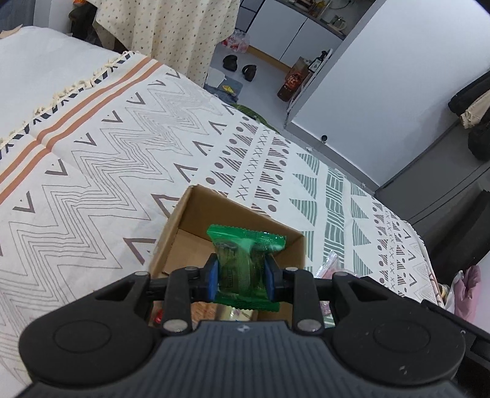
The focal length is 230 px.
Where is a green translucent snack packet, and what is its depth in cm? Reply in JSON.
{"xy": [240, 249], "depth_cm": 13.7}
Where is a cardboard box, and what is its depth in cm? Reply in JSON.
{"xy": [184, 243], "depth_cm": 30.1}
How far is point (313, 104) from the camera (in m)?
1.34
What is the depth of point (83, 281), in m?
0.21
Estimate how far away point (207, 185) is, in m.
0.39
